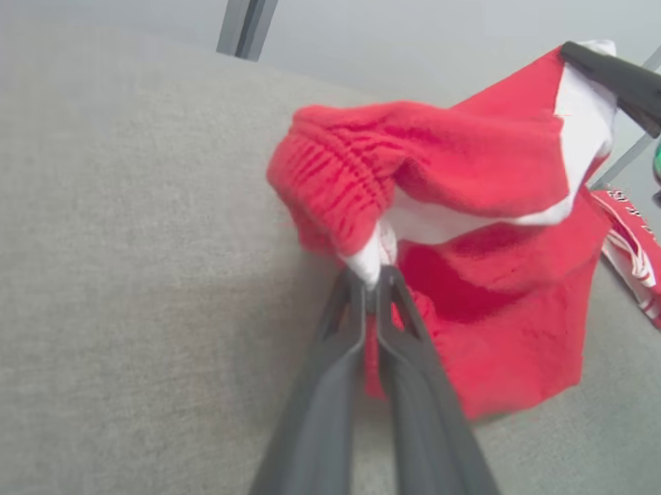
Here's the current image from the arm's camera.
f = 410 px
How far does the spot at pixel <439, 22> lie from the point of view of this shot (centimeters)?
72.6

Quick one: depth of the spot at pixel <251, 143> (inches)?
10.3

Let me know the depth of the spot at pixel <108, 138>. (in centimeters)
21.5

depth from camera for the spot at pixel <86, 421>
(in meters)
0.133

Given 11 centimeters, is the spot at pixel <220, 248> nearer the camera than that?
no

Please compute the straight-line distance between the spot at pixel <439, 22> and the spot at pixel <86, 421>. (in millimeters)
806

